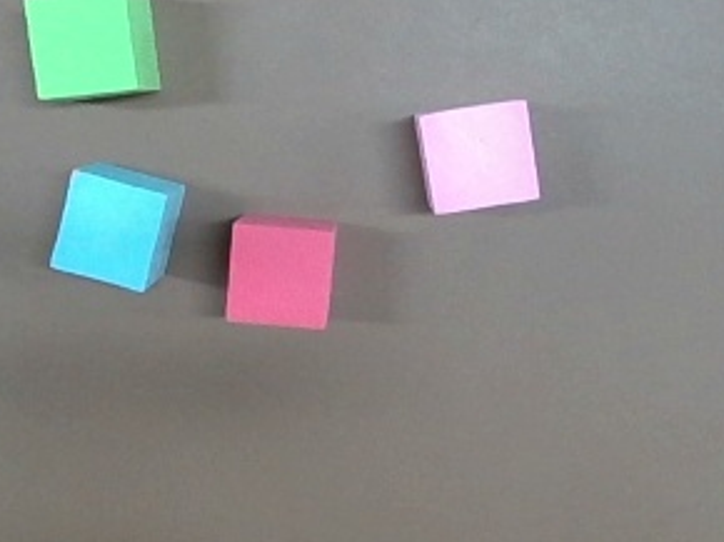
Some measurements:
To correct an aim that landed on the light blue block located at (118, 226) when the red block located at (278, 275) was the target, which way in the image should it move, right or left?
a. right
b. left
a
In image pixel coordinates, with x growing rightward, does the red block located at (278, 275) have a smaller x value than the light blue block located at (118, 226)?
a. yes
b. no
b
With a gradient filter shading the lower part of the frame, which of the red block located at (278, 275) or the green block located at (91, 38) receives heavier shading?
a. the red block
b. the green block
a
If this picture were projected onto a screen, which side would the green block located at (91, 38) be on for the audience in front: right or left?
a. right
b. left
b
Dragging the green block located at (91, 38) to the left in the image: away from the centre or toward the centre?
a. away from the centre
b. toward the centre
a
